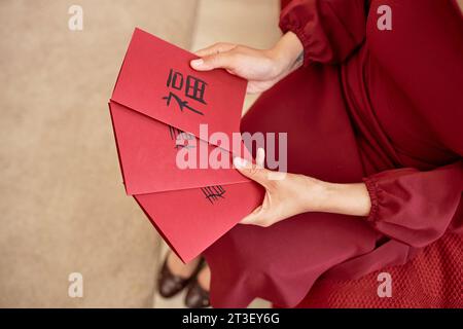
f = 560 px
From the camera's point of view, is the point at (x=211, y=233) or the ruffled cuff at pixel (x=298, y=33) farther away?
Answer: ruffled cuff at pixel (x=298, y=33)
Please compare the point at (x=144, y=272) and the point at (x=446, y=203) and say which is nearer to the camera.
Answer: point at (x=446, y=203)
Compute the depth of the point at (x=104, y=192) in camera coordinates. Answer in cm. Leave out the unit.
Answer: 86
